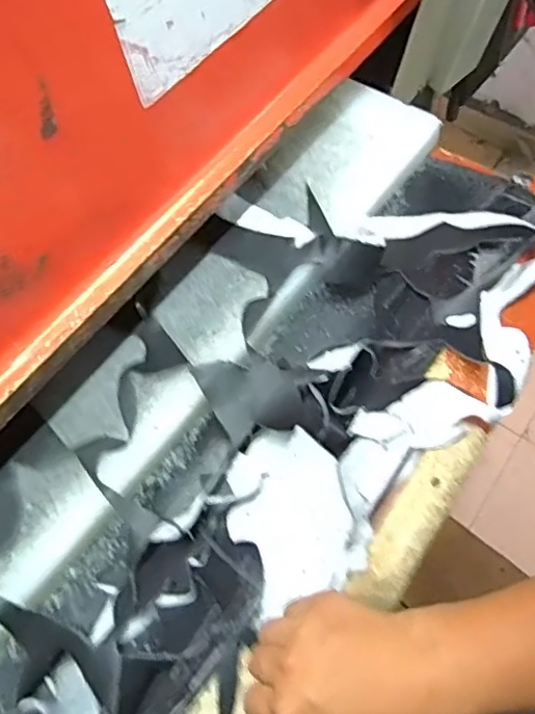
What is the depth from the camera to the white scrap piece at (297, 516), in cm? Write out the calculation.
Edges: (261, 433), (314, 593)
True size across the line of sight ≈ 13.3 cm
Apparent size = √((314 - 261)² + (593 - 433)²) = 169 px
Focal length ≈ 600 px
Depth = focal length × true size / apparent size = 600 × 13.3 / 169 = 47.2 cm
